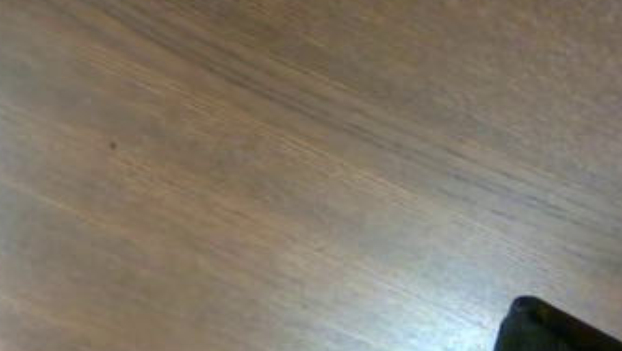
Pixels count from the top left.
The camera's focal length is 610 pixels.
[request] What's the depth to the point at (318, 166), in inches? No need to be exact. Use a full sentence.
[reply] Looking through the camera, the point at (318, 166) is about 13 in away.
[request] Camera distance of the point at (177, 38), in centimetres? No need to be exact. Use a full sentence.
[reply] The depth of the point at (177, 38) is 29 cm.
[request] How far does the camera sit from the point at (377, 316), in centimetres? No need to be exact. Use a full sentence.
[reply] The z-distance from the camera to the point at (377, 316) is 36 cm.
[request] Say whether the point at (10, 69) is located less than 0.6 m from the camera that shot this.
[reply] Yep.
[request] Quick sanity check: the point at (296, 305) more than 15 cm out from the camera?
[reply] Yep.
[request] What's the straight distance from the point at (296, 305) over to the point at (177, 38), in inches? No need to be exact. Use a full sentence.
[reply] The 3D distance between the point at (296, 305) and the point at (177, 38) comes to 7 in.
